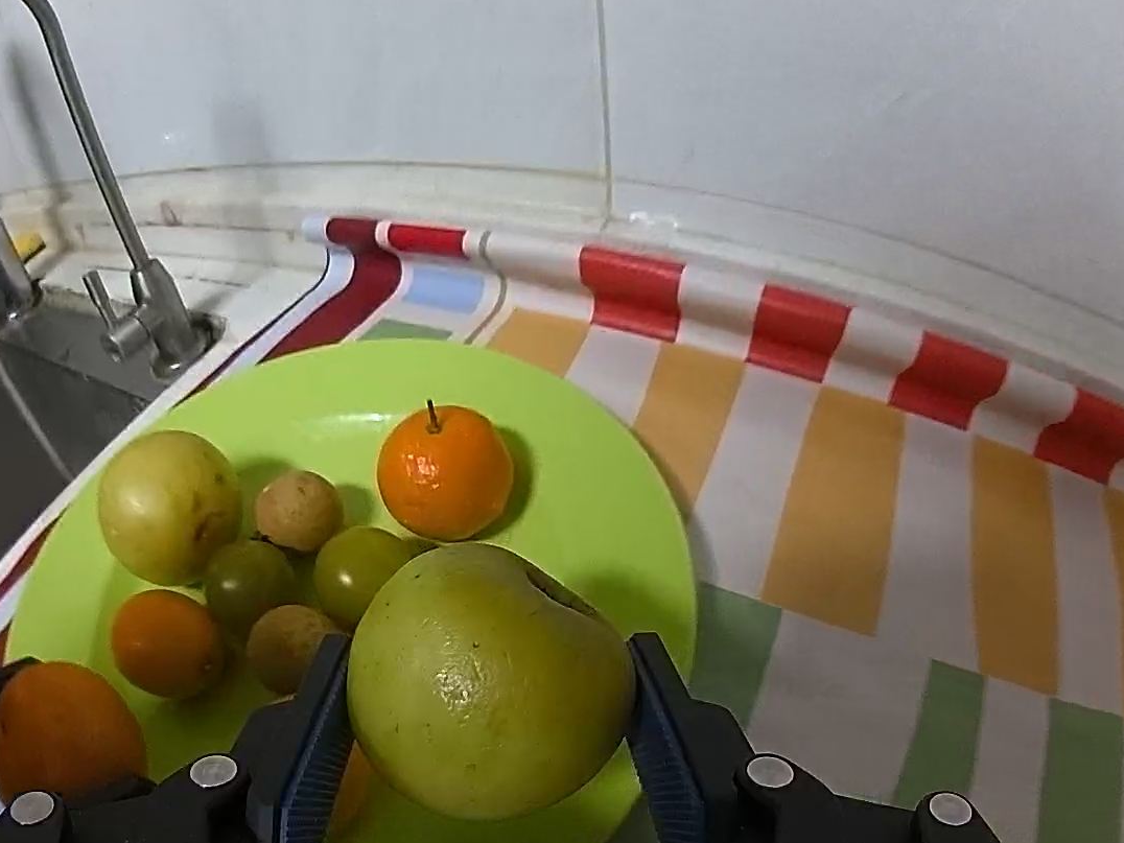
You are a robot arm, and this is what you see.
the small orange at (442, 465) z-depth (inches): 7
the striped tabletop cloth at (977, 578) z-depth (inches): 7
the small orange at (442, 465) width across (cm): 4
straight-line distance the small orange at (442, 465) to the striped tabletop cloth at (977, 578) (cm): 18
